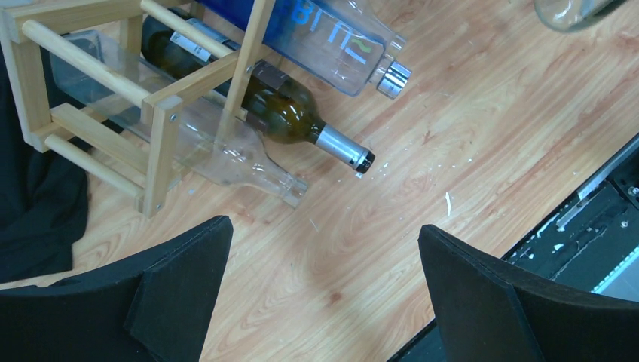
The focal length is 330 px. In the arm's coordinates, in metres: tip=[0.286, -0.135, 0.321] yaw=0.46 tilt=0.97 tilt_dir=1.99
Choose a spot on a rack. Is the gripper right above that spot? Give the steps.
Rack: at (34, 24)
Going straight down, the gripper lands at: (315, 217)
Gap right in the picture ≈ -0.192 m
Gap up in the picture ≈ 0.126 m
Picture right, in the arm's axes = (cos(yaw), sin(yaw)) = (cos(0.46), sin(0.46)) = (0.896, 0.444)
Picture up, in the arm's axes = (-sin(yaw), cos(yaw)) = (-0.444, 0.896)
Move = gap right × picture right + gap up × picture up = -0.192 × (0.896, 0.444) + 0.126 × (-0.444, 0.896) = (-0.228, 0.028) m
New position = tip + move = (0.286, -0.135) + (-0.228, 0.028) = (0.058, -0.107) m
Length of the move = √((-0.228)² + 0.028²) = 0.230 m
Lined up (within 0.02 m)? 0.230 ≥ 0.02, so no
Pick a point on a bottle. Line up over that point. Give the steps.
Bottle: at (278, 102)
Going straight down, the gripper lands at: (315, 217)
Gap right in the picture ≈ -0.043 m
Gap up in the picture ≈ 0.124 m
Picture right, in the arm's axes = (cos(yaw), sin(yaw)) = (cos(0.46), sin(0.46)) = (0.896, 0.444)
Picture up, in the arm's axes = (-sin(yaw), cos(yaw)) = (-0.444, 0.896)
Move = gap right × picture right + gap up × picture up = -0.043 × (0.896, 0.444) + 0.124 × (-0.444, 0.896) = (-0.094, 0.092) m
New position = tip + move = (0.286, -0.135) + (-0.094, 0.092) = (0.192, -0.043) m
Length of the move = √((-0.094)² + 0.092²) = 0.132 m
Lined up before moving (within 0.02 m)? 0.132 ≥ 0.02, so no
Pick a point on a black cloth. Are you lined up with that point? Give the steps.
Black cloth: at (43, 182)
Going straight down, the gripper lands at: (315, 217)
Gap right in the picture ≈ -0.340 m
Gap up in the picture ≈ 0.038 m
Picture right, in the arm's axes = (cos(yaw), sin(yaw)) = (cos(0.46), sin(0.46)) = (0.896, 0.444)
Picture up, in the arm's axes = (-sin(yaw), cos(yaw)) = (-0.444, 0.896)
Move = gap right × picture right + gap up × picture up = -0.340 × (0.896, 0.444) + 0.038 × (-0.444, 0.896) = (-0.322, -0.117) m
New position = tip + move = (0.286, -0.135) + (-0.322, -0.117) = (-0.036, -0.252) m
Length of the move = √((-0.322)² + (-0.117)²) = 0.343 m
Lined up (within 0.02 m)? 0.343 ≥ 0.02, so no
